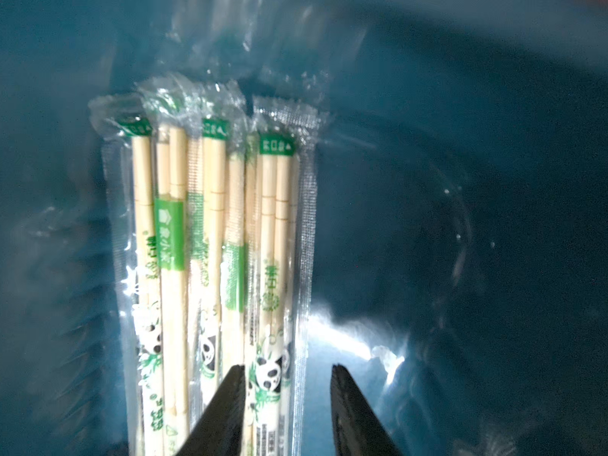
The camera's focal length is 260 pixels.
**Question:** If I drew a straight line from pixel (54, 433) to pixel (434, 334), how long would it be in cm? No need to be exact.
**Answer:** 18

**Question:** If I drew a straight line from pixel (110, 111) to pixel (127, 294), how long would it be in cm? No need to be exact.
**Answer:** 8

**Question:** If I drew a straight line from pixel (310, 398) to pixel (225, 96), how long would it be in cm? No need to be exact.
**Answer:** 13

**Question:** Range to pixel (127, 294) in cm? No need to be exact.
**Answer:** 12

